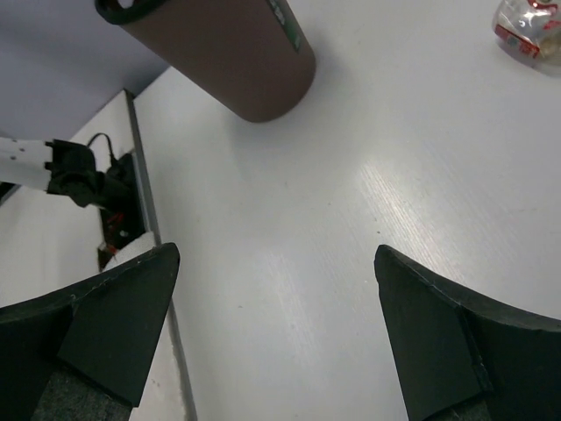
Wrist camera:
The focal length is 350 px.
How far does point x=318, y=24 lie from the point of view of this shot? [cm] 55.3 cm.
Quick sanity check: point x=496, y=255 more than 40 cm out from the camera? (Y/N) N.
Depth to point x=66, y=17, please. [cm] 63.7 cm.
